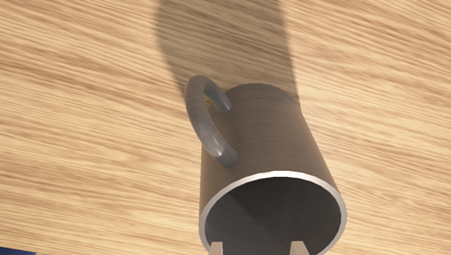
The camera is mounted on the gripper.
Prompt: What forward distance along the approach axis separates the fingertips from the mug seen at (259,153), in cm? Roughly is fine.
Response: 4 cm

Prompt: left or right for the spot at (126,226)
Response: left

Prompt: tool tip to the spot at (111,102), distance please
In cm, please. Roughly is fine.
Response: 15 cm

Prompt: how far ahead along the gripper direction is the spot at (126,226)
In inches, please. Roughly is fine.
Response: 5 in

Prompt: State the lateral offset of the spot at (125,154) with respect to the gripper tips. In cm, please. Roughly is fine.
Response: 9 cm to the left

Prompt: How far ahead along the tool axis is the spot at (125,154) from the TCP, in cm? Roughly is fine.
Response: 12 cm

